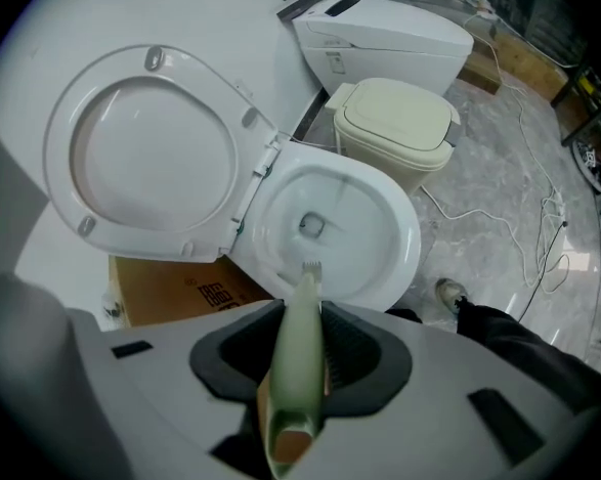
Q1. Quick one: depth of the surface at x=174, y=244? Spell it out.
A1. Ten inches

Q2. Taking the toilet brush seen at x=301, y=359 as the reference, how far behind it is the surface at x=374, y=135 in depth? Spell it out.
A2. Seven inches

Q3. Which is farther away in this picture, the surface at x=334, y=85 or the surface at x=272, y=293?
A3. The surface at x=334, y=85

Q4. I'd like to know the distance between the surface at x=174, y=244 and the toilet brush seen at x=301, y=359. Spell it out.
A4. Twelve inches

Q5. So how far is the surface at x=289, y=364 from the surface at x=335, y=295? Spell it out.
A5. Ten inches

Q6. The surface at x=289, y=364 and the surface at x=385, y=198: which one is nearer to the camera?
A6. The surface at x=289, y=364

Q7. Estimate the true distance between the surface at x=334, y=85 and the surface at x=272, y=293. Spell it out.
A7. Thirty-four inches

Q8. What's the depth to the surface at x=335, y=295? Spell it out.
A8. Thirteen inches

